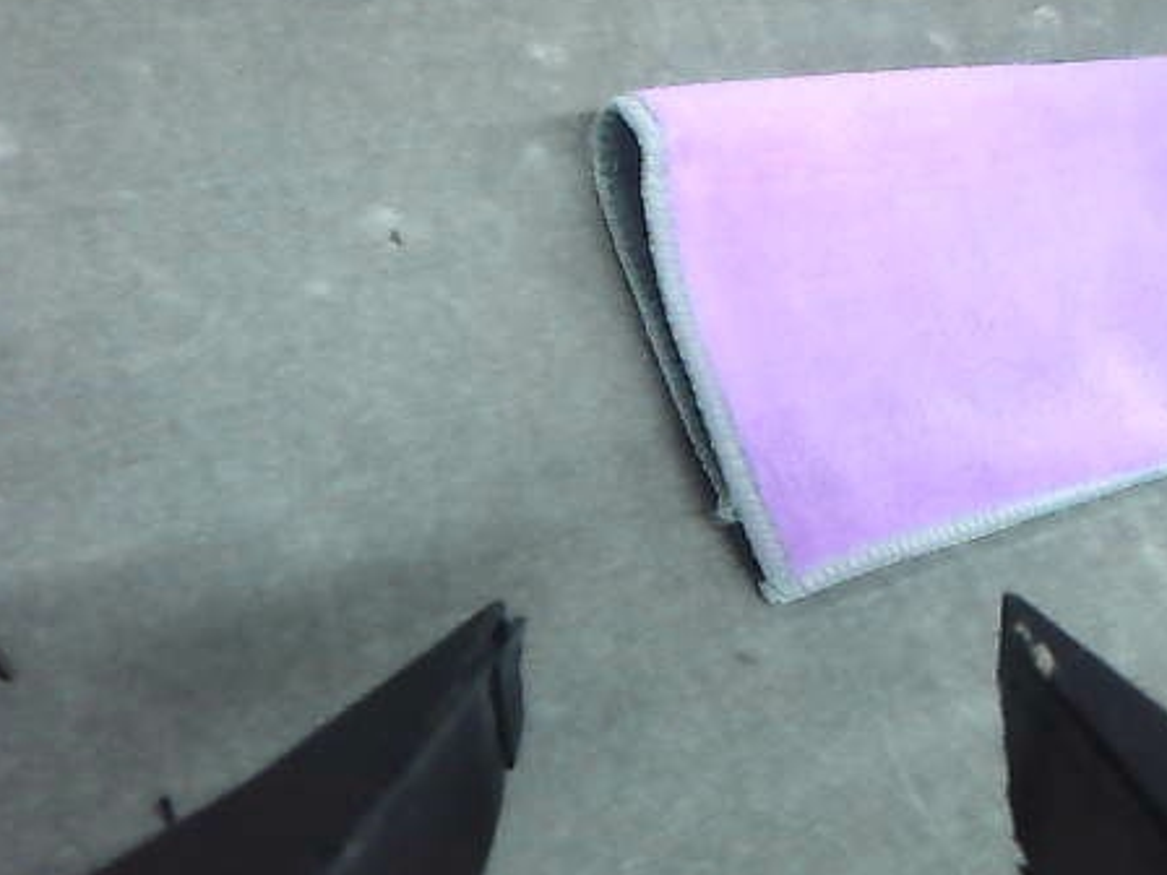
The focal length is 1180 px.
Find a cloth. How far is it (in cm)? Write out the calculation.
Position in the image: (1009, 290)
Edge pixels: (926, 68), (1063, 505)
Apparent span = √((1063 - 926)² + (505 - 68)²) = 458 px
True span ≈ 12.8 cm
Distance = focal length · true span / apparent span = 1180 · 12.8 / 458 = 33.0 cm
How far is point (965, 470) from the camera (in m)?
0.296
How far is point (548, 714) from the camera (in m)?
0.239
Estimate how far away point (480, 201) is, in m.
0.284
